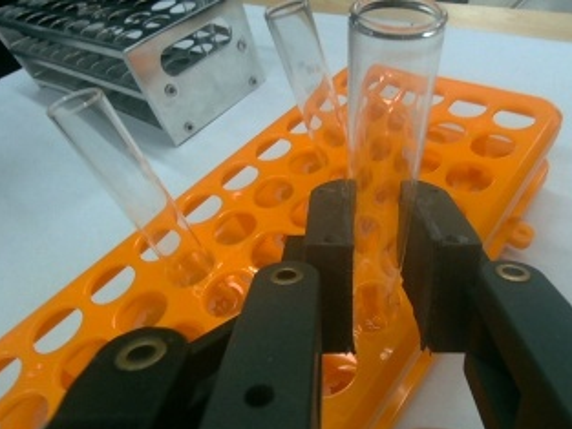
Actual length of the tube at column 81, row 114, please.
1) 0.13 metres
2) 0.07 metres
2
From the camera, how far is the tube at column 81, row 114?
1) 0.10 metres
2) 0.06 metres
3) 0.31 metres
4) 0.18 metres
1
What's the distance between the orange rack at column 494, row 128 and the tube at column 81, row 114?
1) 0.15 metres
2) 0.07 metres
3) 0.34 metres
1
